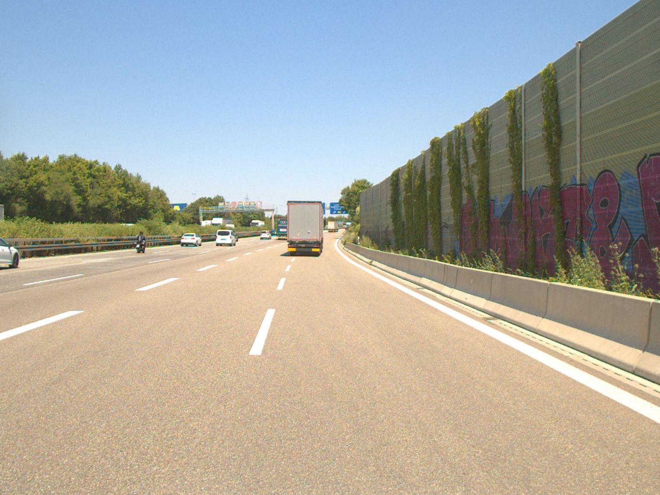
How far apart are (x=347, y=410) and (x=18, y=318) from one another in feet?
30.4

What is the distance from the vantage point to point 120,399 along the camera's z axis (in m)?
6.84

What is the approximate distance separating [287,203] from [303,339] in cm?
4195

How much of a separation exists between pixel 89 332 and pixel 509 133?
13385 millimetres

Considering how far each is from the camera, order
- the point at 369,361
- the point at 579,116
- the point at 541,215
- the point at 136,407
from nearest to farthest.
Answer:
the point at 136,407
the point at 369,361
the point at 579,116
the point at 541,215

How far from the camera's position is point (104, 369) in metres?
8.42

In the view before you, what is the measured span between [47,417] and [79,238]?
49474 mm

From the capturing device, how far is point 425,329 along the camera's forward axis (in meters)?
12.3

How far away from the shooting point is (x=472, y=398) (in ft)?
23.0

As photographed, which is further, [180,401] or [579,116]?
[579,116]

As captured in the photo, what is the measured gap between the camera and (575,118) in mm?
15823

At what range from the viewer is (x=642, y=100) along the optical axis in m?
12.7

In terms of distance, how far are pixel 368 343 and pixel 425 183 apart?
82.0 feet

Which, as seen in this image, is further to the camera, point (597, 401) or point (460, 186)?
point (460, 186)

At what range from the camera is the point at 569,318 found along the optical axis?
11.1 meters

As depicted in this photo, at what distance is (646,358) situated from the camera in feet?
27.3

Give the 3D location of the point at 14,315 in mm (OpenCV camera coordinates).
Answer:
(-6163, 1278, 14042)

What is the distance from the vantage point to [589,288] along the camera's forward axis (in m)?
12.2

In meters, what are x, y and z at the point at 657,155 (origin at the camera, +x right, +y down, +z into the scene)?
(5.58, -1.48, 12.22)

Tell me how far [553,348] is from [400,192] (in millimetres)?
33568

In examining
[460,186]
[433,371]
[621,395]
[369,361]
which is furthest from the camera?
[460,186]

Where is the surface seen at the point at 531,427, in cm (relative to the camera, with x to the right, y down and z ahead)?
(166, 141, 593)

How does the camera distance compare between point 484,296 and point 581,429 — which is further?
point 484,296
